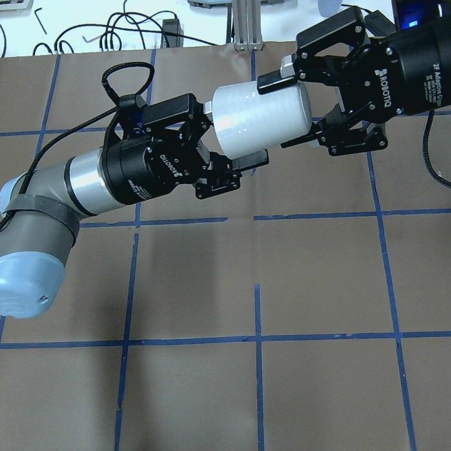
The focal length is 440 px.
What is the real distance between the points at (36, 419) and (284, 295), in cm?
47.9
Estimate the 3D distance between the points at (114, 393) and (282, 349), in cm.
30.3
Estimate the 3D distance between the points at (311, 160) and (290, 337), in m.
0.377
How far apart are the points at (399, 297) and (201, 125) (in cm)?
53.3
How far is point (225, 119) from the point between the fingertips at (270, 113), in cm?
5.0
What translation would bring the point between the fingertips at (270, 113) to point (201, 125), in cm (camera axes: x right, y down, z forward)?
-7.1, 0.9, 1.6
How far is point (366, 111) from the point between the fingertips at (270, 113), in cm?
9.4
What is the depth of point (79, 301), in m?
0.833
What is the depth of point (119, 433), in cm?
73.3
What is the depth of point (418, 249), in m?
0.836
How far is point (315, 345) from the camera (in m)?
0.774
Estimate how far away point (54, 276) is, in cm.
46.5
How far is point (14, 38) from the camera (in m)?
1.243
